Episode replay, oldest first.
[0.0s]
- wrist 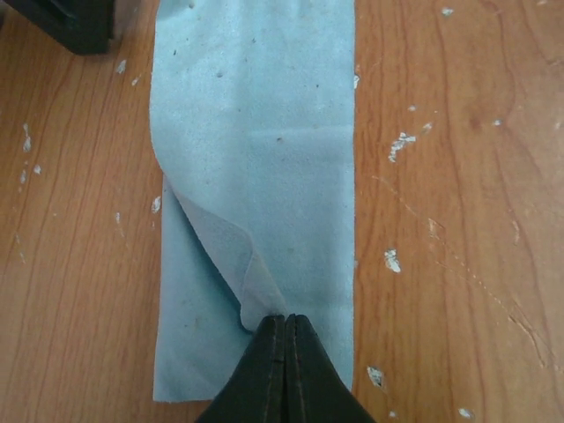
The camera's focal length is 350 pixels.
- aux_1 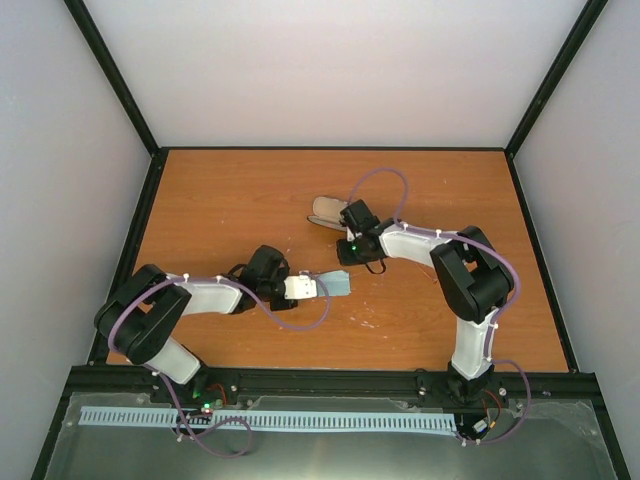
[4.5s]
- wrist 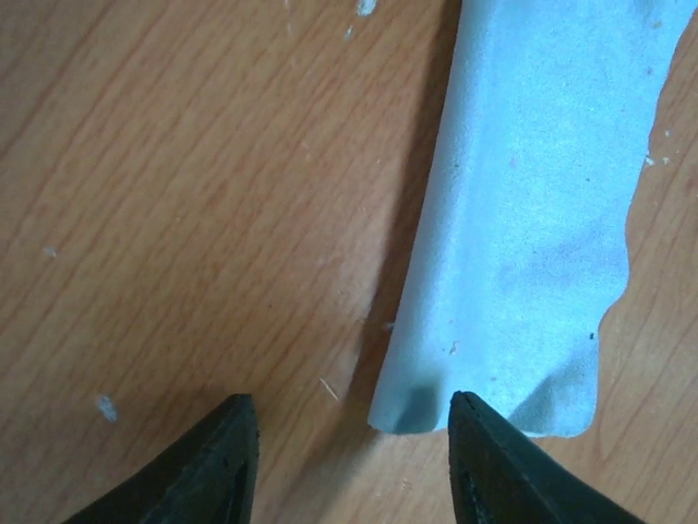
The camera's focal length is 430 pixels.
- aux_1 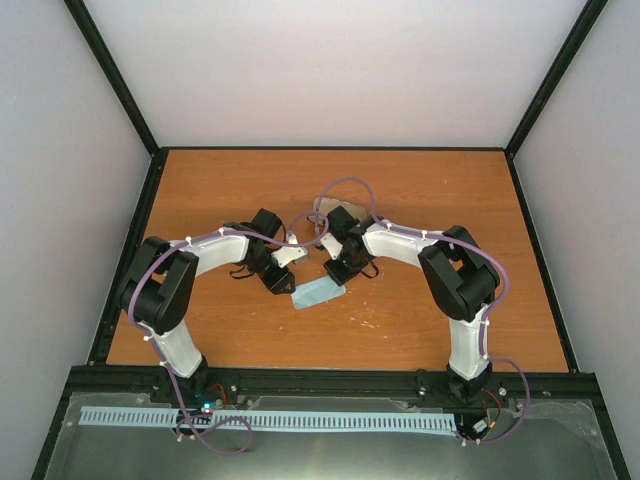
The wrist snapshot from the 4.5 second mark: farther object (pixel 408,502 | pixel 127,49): Pixel 408,502
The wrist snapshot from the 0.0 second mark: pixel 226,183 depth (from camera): 111 mm
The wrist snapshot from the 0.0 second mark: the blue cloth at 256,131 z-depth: 113 mm
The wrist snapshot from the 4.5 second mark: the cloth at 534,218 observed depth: 110 mm
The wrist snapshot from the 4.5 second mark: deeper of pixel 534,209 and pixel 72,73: Pixel 534,209
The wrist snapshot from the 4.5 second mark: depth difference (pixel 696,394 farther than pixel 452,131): 34 mm
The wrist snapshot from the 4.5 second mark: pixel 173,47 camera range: 84 mm
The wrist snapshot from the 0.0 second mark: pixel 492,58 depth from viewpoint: 95 mm
